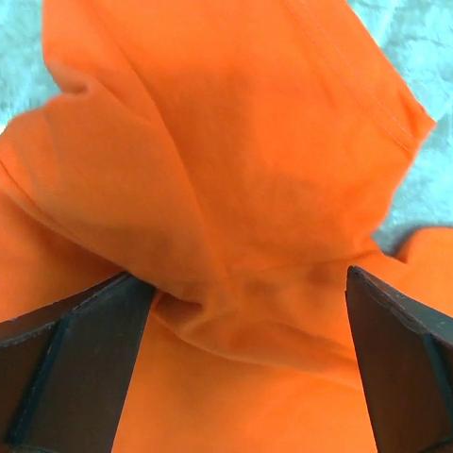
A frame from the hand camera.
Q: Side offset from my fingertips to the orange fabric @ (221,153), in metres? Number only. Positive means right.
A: -0.011
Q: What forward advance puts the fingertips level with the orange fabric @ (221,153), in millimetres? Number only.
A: 38
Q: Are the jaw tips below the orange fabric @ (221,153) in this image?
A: yes
